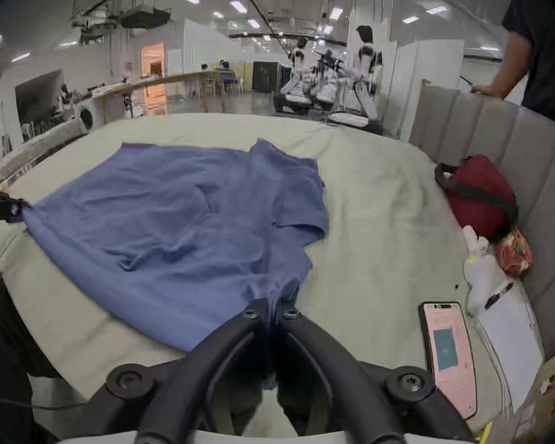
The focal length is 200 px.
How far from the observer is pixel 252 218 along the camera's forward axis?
0.28 metres

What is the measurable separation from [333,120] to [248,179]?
2230 mm

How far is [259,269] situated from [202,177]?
229mm

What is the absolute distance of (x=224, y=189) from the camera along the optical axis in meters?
0.33

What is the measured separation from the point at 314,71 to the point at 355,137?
3.29 meters

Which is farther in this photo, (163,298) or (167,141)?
(167,141)

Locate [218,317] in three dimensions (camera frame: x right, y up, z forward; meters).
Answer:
(-0.049, -0.081, 0.149)

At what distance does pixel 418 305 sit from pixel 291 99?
12.401 feet

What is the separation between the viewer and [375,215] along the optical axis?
32.1cm

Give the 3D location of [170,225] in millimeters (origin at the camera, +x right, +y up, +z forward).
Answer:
(-152, -5, 253)

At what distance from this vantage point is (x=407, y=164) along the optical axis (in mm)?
560

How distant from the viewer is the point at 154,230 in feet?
0.80

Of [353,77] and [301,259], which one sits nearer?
[301,259]

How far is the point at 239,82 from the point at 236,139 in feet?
24.16

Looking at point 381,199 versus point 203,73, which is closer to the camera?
point 381,199

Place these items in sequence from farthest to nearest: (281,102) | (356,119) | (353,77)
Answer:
(281,102) → (356,119) → (353,77)

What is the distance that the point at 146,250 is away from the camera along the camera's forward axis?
8.29 inches

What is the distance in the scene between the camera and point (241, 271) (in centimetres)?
19.5

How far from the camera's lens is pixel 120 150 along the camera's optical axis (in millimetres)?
484

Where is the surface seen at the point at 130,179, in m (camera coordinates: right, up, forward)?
(-0.309, 0.087, 0.333)

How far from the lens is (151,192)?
0.31 metres

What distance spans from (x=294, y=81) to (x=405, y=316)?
154.51 inches

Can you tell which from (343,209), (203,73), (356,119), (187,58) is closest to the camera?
(343,209)
